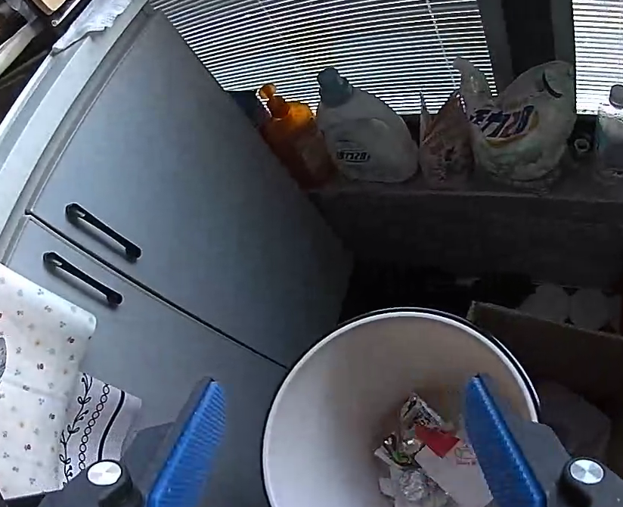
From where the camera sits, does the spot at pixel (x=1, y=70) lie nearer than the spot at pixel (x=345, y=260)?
yes
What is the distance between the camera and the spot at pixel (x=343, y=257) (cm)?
109.1 centimetres
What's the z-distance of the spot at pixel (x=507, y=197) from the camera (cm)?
74.9 centimetres
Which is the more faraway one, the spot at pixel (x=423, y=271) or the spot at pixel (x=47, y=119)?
the spot at pixel (x=423, y=271)
